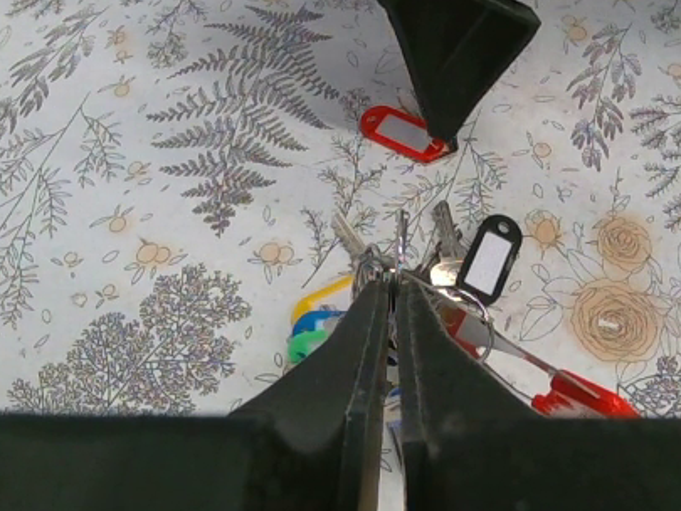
Q1. From the camera, how far is pixel 545,375, in centimetres? No need to be exact.
A1. 28

Q2. How far into the scene is pixel 54,355, counting from the camera, in centimetres? No need to be exact.
A2. 31

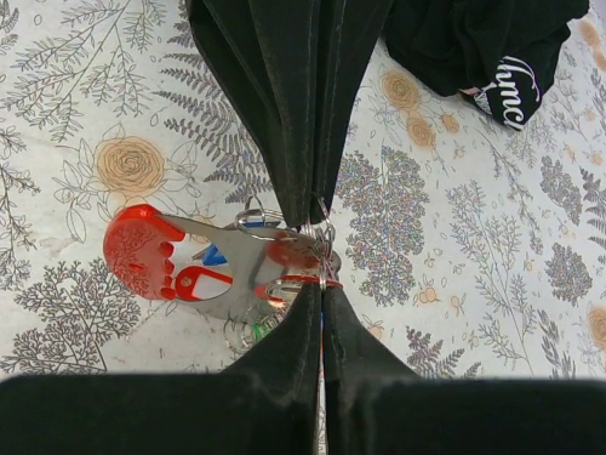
Q3. From the camera, how far is pixel 447,131, in centimetres? No need to be exact.
A3. 42

Q4. How far into the scene is pixel 412,244, counting from the camera, in centimetres? No need to be exact.
A4. 36

